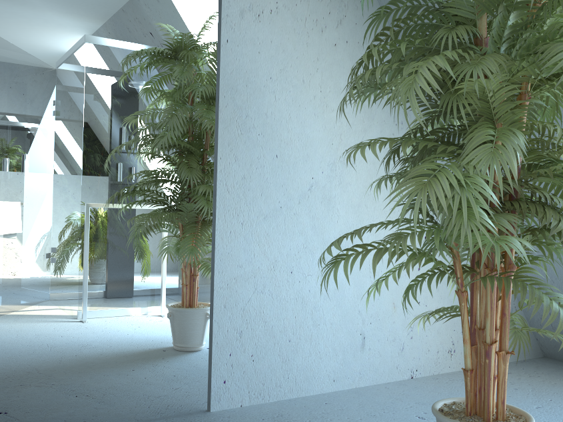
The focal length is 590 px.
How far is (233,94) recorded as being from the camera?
247 cm

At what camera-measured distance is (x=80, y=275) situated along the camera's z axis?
2155 mm

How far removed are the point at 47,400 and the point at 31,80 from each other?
3.74 ft

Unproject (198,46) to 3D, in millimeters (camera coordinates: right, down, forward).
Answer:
(-338, -673, 2401)

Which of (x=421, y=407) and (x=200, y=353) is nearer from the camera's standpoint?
(x=200, y=353)

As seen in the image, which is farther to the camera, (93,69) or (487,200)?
(93,69)

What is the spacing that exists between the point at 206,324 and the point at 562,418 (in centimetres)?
154

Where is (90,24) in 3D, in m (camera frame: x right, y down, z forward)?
(-0.71, -0.69, 2.16)

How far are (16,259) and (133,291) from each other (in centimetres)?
45

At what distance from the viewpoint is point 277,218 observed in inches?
102

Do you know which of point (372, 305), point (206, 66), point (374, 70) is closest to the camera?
point (374, 70)

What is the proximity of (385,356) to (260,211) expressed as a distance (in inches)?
40.3

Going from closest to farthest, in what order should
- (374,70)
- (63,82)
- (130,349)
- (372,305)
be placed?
1. (374,70)
2. (63,82)
3. (130,349)
4. (372,305)

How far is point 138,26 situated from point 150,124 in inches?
14.9

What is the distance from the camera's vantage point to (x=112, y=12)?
86.9 inches

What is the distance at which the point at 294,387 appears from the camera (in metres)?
2.66

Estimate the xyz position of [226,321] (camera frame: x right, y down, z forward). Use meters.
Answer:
(-0.23, 0.46, 2.47)

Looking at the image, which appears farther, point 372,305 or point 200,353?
point 372,305

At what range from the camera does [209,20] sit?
242cm

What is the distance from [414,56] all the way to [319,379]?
5.24 ft

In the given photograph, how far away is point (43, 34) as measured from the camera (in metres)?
2.08

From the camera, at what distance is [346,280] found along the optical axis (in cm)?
281

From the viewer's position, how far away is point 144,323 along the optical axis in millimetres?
2291
